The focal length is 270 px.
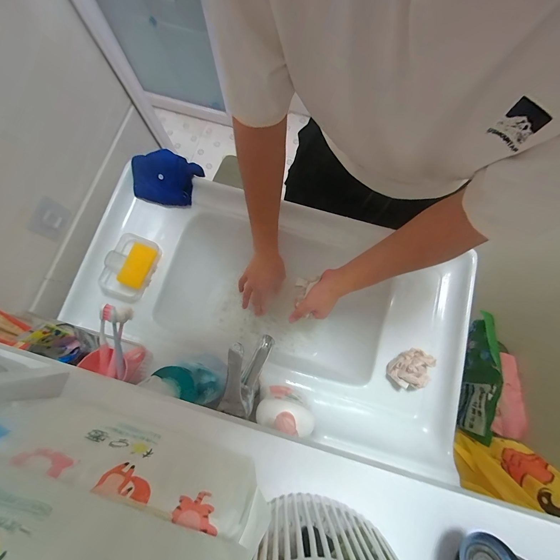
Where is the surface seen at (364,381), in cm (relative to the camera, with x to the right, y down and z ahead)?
(17.6, 21.3, 55.6)

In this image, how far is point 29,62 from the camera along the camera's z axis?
379 mm

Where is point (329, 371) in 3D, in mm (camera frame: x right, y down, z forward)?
(112, 209, 607)

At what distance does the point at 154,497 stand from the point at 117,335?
33.4 cm

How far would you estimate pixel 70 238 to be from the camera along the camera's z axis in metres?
0.543

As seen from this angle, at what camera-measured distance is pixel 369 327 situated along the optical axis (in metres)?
0.605

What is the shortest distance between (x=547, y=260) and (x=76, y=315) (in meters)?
1.177

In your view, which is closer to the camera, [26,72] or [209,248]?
[26,72]

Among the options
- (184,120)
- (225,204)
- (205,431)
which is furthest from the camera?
(184,120)

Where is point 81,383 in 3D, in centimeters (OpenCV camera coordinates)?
(-15.5, 8.1, 20.7)

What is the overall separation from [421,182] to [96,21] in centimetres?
64.0

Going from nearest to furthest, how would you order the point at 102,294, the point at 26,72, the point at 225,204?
1. the point at 26,72
2. the point at 102,294
3. the point at 225,204

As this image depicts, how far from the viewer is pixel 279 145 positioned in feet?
1.444

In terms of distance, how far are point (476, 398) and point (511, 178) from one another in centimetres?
48.6

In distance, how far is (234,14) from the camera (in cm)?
25.5

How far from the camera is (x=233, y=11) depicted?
25.3cm

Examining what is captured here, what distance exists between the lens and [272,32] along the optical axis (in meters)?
0.266

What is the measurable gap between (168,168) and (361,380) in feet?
2.035

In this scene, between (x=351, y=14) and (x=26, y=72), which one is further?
(x=26, y=72)

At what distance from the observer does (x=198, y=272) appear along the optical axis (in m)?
0.636

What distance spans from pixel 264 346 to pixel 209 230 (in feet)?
1.099

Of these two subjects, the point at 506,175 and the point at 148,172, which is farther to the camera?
the point at 148,172

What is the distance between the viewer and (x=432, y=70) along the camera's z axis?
0.769 ft
